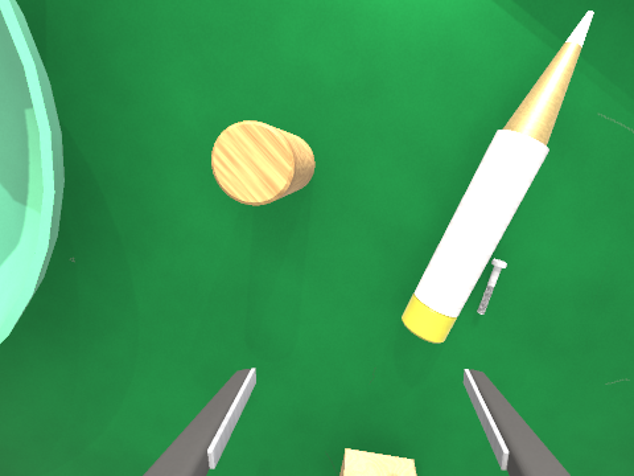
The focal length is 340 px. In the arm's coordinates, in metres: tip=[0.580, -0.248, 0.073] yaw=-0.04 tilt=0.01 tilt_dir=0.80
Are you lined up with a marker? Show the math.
Marker: pixel (492, 198)
Going straight down, the gripper lands at: (360, 315)
Offset right in the picture ~ 0.045 m
Offset up in the picture ~ 0.052 m
Picture right, in the arm's axes = (cos(yaw), sin(yaw)) = (cos(-0.04), sin(-0.04)) = (0.999, -0.040)
Picture up, in the arm's axes = (-sin(yaw), cos(yaw)) = (0.040, 0.999)
Move = offset right * picture right + offset up * picture up = 0.045 * (0.999, -0.040) + 0.052 * (0.040, 0.999) = (0.047, 0.050) m
Target = tip + move = (0.580, -0.248) + (0.047, 0.050) = (0.627, -0.198) m
Length of the move = sqrt(0.047**2 + 0.050**2) = 0.069 m
Lined up (within 0.02 m)? 0.069 >= 0.02, so no
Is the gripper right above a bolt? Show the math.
Bolt: pixel (492, 284)
Going straight down, the gripper lands at: (360, 315)
Offset right in the picture ~ 0.053 m
Offset up in the picture ~ 0.015 m
Picture right, in the arm's axes = (cos(yaw), sin(yaw)) = (cos(-0.04), sin(-0.04)) = (0.999, -0.040)
Picture up, in the arm's axes = (-sin(yaw), cos(yaw)) = (0.040, 0.999)
Move = offset right * picture right + offset up * picture up = 0.053 * (0.999, -0.040) + 0.015 * (0.040, 0.999) = (0.054, 0.013) m
Target = tip + move = (0.580, -0.248) + (0.054, 0.013) = (0.634, -0.235) m
Length of the move = sqrt(0.054**2 + 0.013**2) = 0.056 m
Lined up (within 0.02 m)? 0.056 >= 0.02, so no
